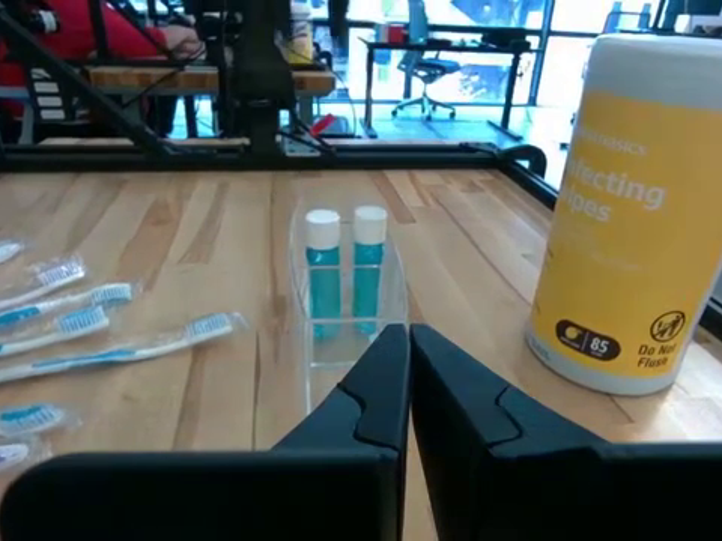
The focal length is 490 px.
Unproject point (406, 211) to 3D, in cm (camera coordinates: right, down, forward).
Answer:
(5.6, -7.2, 59.3)

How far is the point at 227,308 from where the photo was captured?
0.393 metres

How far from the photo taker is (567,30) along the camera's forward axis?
4368mm

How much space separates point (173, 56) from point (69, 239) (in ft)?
4.616

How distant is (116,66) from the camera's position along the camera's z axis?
154.0 cm

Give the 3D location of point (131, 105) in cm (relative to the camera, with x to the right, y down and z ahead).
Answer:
(-71.8, -51.6, 153.2)

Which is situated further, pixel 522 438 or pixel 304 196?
pixel 304 196

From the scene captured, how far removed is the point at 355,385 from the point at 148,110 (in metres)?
1.745

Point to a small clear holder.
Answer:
[342,325]

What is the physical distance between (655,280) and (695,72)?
11.2cm

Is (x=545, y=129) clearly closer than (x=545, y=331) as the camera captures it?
No

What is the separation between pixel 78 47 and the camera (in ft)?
5.071

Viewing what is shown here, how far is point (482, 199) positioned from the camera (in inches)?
25.20

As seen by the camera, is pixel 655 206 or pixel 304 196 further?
pixel 304 196

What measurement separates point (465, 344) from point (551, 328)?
0.206ft

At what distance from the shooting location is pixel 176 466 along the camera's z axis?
3.6cm

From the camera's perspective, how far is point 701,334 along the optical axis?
1.254 feet

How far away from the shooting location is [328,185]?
659 mm
